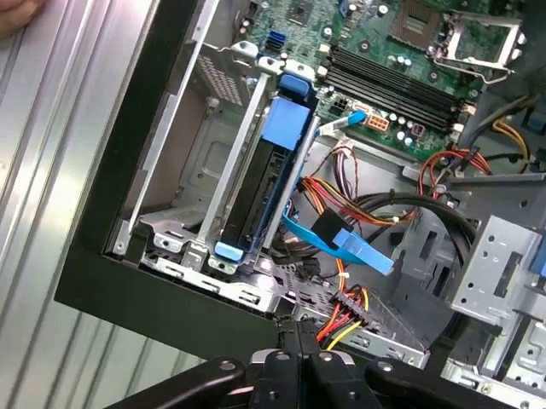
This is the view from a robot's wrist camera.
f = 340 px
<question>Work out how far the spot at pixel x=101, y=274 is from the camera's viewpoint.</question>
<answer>18.7 centimeters</answer>
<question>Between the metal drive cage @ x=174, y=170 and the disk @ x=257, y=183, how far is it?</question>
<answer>13.7 centimeters</answer>
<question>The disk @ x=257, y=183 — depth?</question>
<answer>20.4 centimeters</answer>
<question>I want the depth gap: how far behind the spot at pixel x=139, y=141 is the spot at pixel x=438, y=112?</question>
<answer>14.8 centimeters</answer>
